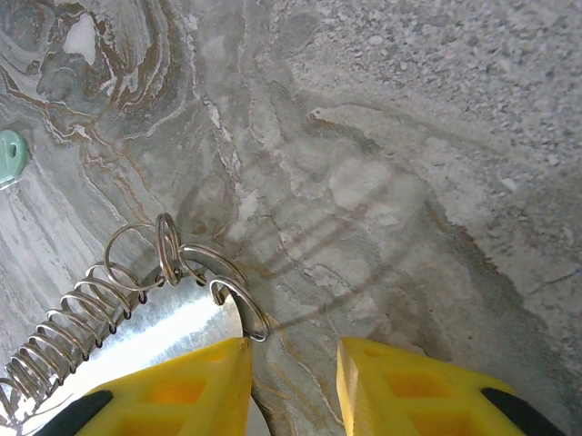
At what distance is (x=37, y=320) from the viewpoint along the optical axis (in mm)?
154

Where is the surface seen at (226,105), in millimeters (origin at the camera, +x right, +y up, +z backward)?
(-20, 35, -111)

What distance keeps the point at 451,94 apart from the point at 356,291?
54 mm

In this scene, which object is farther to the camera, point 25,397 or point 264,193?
point 25,397

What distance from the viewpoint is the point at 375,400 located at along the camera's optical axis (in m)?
0.061

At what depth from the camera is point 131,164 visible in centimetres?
12.9

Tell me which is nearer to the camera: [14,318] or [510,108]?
[510,108]

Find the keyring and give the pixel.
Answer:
(135, 331)

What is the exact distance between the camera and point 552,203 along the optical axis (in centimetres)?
7.4

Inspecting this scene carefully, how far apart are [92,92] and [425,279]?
5.46 inches

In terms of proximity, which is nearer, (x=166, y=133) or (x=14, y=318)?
(x=166, y=133)

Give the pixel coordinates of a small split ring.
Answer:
(241, 308)

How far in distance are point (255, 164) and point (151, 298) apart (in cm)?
6.1

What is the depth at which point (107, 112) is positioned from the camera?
134 mm

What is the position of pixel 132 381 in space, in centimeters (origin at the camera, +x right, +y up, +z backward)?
(-3.1, -3.2, -6.9)

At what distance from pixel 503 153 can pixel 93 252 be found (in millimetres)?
141

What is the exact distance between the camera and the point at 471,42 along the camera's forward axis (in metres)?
0.081

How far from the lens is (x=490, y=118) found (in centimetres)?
8.0

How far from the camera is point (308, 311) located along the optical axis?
0.323 feet
